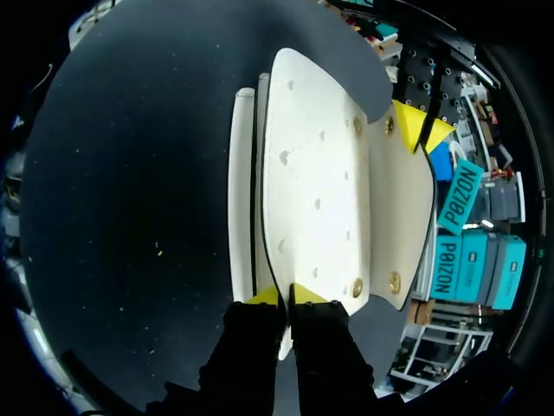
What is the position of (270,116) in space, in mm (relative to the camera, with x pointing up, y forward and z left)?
(55, 92, 9)

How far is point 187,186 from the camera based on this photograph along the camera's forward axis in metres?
0.109

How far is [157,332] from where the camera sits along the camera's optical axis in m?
0.087

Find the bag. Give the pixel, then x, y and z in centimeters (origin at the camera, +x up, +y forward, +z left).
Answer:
(316,173), at (2.9, 12.5, -2.1)

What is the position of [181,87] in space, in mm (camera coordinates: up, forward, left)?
(100, 101, 83)

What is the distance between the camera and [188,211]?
109 mm

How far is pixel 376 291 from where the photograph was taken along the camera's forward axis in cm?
17.8

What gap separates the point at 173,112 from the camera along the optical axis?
0.100 m

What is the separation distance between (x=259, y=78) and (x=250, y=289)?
18.7 centimetres

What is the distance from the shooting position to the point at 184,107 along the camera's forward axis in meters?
0.104

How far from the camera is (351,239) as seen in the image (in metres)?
0.163

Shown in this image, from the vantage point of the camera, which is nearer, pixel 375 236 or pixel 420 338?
pixel 375 236

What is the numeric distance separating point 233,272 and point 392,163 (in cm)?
16.7

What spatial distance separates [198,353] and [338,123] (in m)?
0.226

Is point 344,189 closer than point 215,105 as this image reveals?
No

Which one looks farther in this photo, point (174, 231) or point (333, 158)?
point (333, 158)

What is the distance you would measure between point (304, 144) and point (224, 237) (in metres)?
0.084

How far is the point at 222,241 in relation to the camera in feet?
0.402
